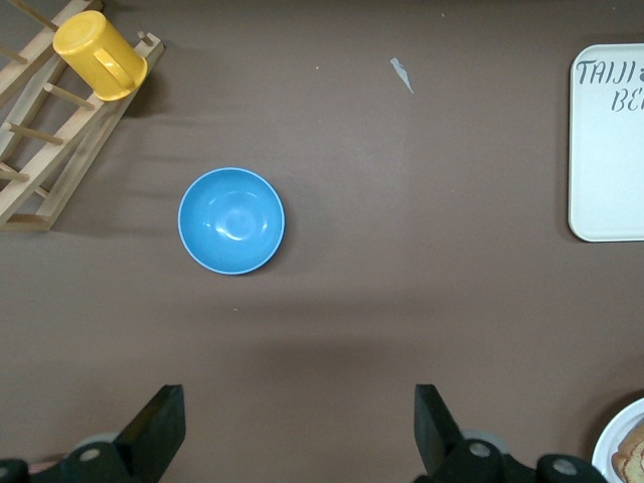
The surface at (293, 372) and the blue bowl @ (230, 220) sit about 9.2 inches from each other.
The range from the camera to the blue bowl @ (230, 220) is 20.9 inches.
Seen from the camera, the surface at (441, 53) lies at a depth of 20.8 inches.
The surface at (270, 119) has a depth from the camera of 21.0 inches.
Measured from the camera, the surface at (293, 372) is 22.0 inches away.
